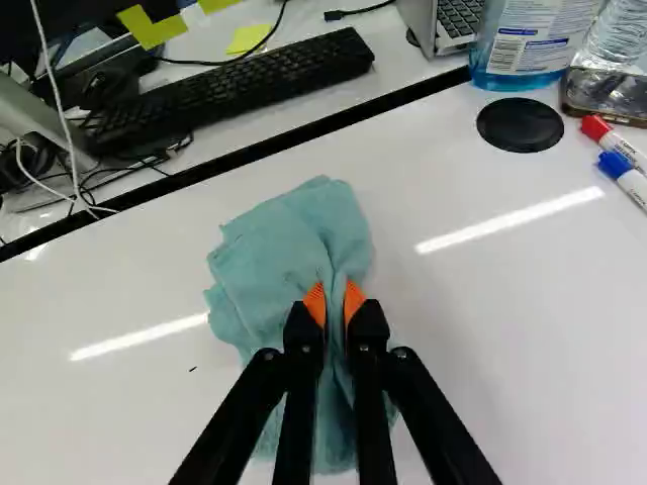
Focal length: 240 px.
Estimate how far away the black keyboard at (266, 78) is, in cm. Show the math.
Physical size ≈ 43.5 cm
Endpoints: (90, 137), (366, 45)
Apparent size = √((366 − 90)² + (137 − 45)²) = 291 px
Depth = focal length × physical size / apparent size = 240 × 43.5 / 291 = 35.9 cm
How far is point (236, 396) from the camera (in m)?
0.102
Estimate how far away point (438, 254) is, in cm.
23.3
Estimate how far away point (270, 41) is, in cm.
43.9
